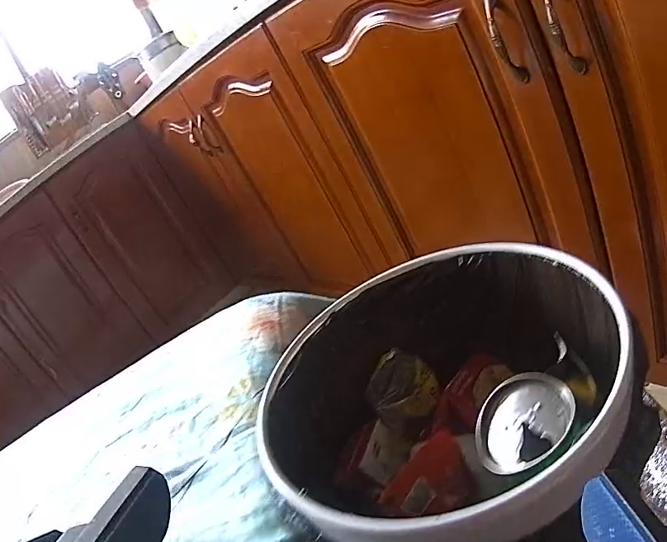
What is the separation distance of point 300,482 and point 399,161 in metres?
0.618

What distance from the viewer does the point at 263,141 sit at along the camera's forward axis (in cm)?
103.7

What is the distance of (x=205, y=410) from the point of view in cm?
37.1

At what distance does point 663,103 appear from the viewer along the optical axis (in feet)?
1.388

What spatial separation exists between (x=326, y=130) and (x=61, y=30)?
173.5 cm

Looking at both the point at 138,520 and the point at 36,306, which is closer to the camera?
the point at 138,520

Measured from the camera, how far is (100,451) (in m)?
0.408

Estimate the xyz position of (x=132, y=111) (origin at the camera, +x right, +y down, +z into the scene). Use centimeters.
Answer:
(-62.7, -50.4, 145.2)

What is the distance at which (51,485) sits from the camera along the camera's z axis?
1.320ft

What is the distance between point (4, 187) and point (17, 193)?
39.8 cm

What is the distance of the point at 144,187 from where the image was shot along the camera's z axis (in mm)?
1555

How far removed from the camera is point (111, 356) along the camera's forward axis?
1.543 meters

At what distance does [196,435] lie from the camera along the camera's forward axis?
0.350 meters

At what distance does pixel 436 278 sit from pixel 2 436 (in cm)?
160.2

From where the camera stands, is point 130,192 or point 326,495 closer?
point 326,495

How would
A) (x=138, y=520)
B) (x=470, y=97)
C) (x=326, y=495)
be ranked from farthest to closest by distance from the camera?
(x=470, y=97) → (x=326, y=495) → (x=138, y=520)

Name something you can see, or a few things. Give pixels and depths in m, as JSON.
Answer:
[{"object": "yellow wrapper", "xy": [404, 383], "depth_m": 0.338}]

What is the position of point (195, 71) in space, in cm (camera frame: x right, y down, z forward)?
(-31.2, -45.0, 105.4)
